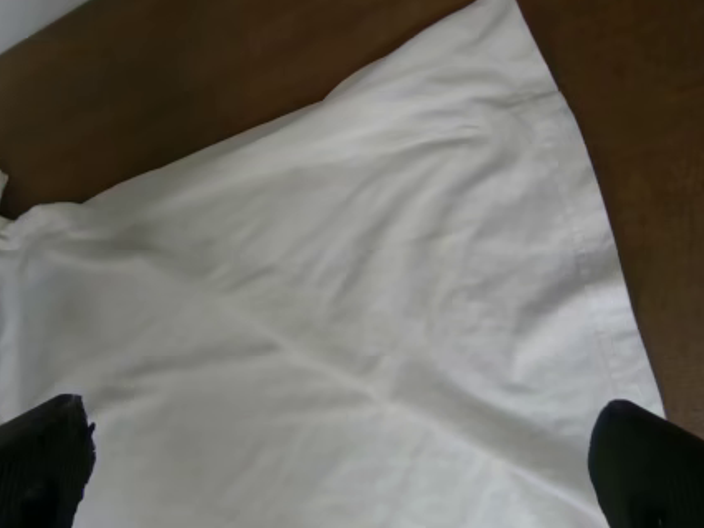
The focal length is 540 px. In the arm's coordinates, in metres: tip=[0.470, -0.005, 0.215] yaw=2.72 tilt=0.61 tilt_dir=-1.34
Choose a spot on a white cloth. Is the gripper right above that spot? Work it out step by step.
White cloth: pixel (325, 313)
Where the gripper would land: (499, 307)
Error right in the picture ~ -0.107 m
Error up in the picture ~ -0.008 m
Picture right, in the arm's axes = (cos(yaw), sin(yaw)) = (cos(2.72), sin(2.72)) = (-0.912, 0.409)
Picture up, in the arm's axes = (-sin(yaw), cos(yaw)) = (-0.409, -0.912)
Move = error right * picture right + error up * picture up = -0.107 * (-0.912, 0.409) + (-0.008) * (-0.409, -0.912) = (0.101, -0.036) m
Goal = tip + move = (0.470, -0.005) + (0.101, -0.036) = (0.571, -0.041) m
Distance to move = sqrt(0.101**2 + (-0.036)**2) = 0.107 m
Lined up (within 0.02 m)? 0.107 >= 0.02, so no
